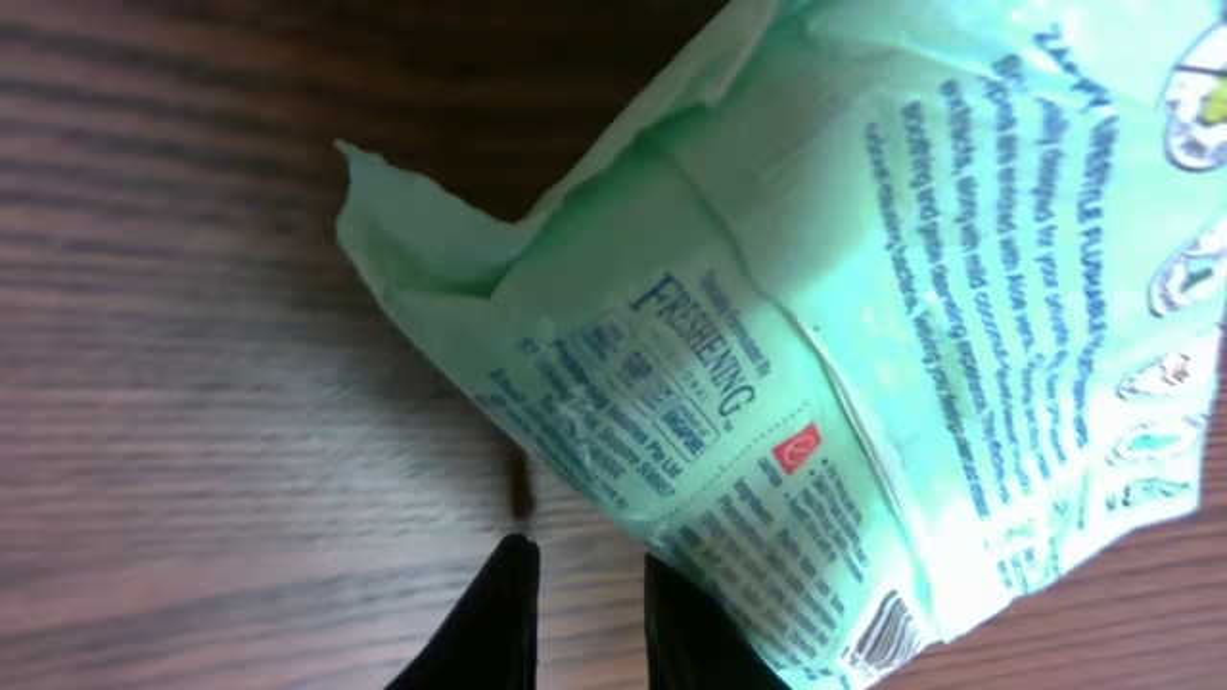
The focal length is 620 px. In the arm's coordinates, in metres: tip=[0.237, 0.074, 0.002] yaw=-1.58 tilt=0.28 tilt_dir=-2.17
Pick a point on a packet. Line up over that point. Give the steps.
Packet: pixel (833, 328)
Spot straight below the gripper: (593, 522)
Error right in the picture ≈ 0.025 m
Error up in the picture ≈ 0.044 m
Picture right, in the arm's axes = (cos(yaw), sin(yaw)) = (cos(-1.58), sin(-1.58)) = (-0.009, -1.000)
Picture up, in the arm's axes = (-sin(yaw), cos(yaw)) = (1.000, -0.009)
Move = error right × picture right + error up × picture up = 0.025 × (-0.009, -1.000) + 0.044 × (1.000, -0.009) = (0.044, -0.025) m
Goal = tip + move = (0.237, 0.074) + (0.044, -0.025) = (0.281, 0.049) m
Length of the move = √(0.044² + (-0.025)²) = 0.051 m
Lined up before the move (within 0.02 m)? 0.051 ≥ 0.02, so no
